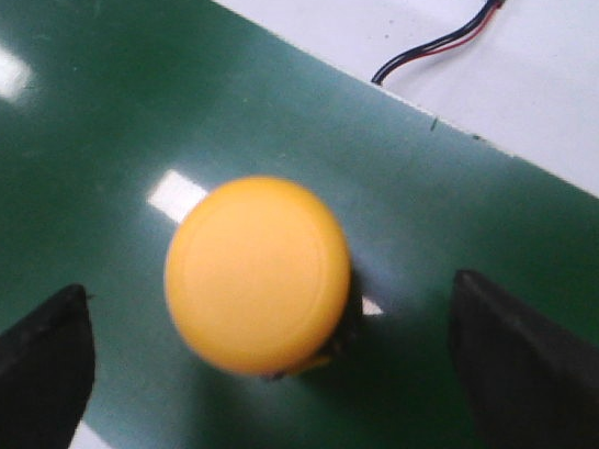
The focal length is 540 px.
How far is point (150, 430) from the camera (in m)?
0.17
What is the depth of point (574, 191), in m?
0.17
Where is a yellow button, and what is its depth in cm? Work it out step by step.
Pixel: (259, 265)
Endpoints: (257, 177), (257, 374)
Apparent span = 374 - 177 = 197 px
Actual span ≈ 4.2 cm
Distance = focal length · actual span / apparent span = 540 · 4.2 / 197 = 11.5 cm
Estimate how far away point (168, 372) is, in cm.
17.6
